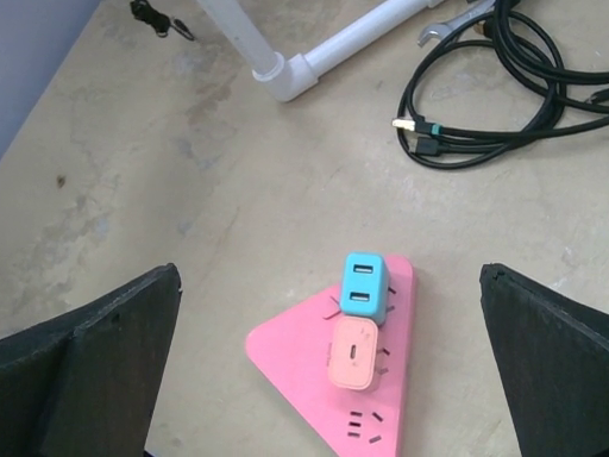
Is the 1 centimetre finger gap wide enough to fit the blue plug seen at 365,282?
No.

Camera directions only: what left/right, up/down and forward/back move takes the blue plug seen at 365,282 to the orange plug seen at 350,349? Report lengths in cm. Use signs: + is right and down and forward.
(-1.0, +3.9, -1.2)

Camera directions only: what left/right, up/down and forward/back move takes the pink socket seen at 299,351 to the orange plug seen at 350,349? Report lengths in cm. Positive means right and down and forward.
(+3.5, -1.6, -4.4)

